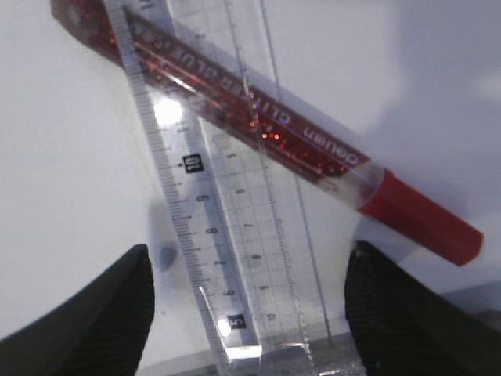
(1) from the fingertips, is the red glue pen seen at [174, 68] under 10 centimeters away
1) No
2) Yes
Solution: 2
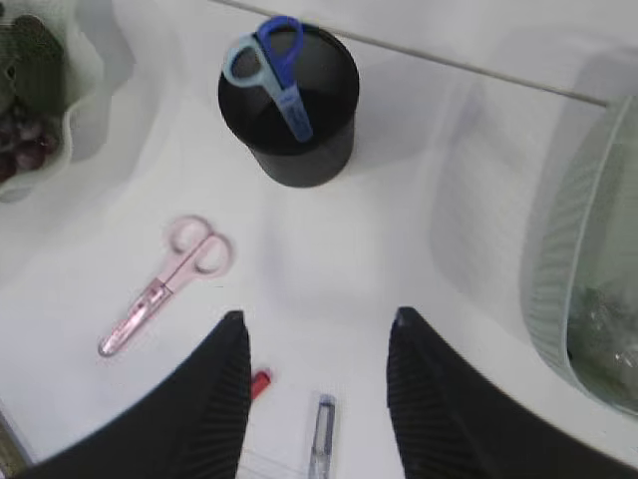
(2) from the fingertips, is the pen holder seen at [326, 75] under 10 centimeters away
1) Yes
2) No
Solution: 2
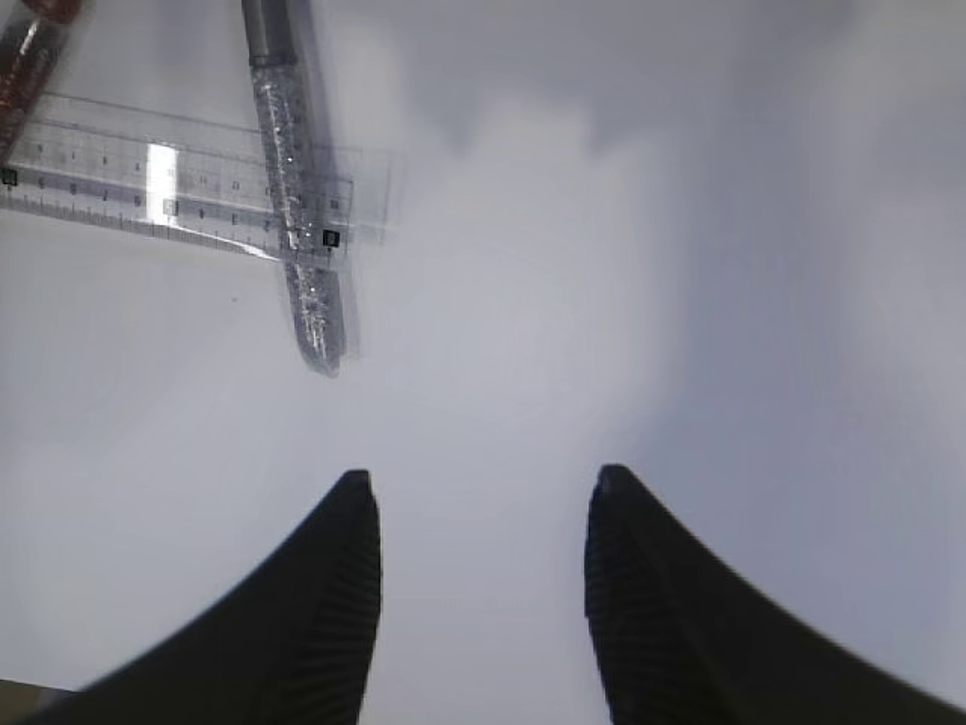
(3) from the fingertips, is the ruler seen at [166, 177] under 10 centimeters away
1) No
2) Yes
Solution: 1
